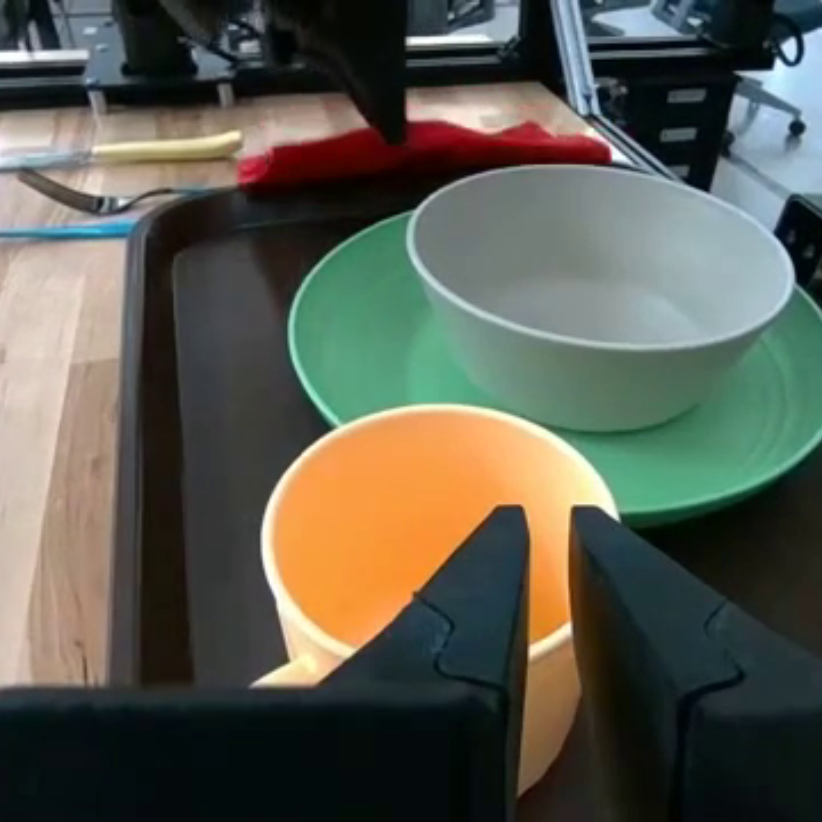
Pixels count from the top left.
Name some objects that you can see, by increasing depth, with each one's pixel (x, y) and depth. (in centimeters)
- orange cup: [375, 505]; 21.6 cm
- white bowl: [576, 297]; 41.3 cm

